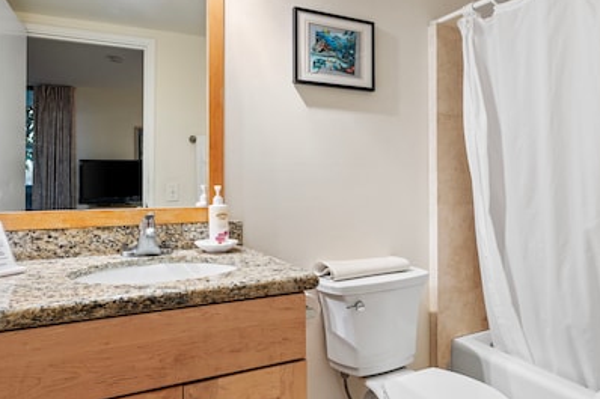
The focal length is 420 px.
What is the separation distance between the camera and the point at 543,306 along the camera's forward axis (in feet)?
5.40

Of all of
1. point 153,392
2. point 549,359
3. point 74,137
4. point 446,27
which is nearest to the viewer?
point 153,392

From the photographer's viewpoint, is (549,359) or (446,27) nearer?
(549,359)

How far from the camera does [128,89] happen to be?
142cm

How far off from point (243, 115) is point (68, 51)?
0.61 meters

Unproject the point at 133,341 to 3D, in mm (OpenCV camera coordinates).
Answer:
(-345, 290, 905)

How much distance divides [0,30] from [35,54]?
0.38 feet

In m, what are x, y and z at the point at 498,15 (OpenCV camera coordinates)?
(0.84, -0.78, 1.72)

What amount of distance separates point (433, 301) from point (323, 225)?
705 mm

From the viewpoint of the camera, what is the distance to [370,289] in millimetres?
1606

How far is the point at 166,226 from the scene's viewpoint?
4.87 feet

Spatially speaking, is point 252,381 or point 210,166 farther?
point 210,166

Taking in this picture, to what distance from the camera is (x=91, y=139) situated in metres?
1.38

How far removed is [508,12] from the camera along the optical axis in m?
1.68

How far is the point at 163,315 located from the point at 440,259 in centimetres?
145

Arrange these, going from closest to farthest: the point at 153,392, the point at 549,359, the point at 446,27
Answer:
the point at 153,392 → the point at 549,359 → the point at 446,27

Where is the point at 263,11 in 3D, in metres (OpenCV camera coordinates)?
(-0.15, -0.75, 1.61)

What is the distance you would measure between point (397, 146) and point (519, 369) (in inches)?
40.1

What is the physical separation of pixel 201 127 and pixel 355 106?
0.69 meters

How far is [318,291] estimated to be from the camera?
1.69 meters

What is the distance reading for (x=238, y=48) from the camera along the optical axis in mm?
1580

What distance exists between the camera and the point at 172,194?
4.93 ft
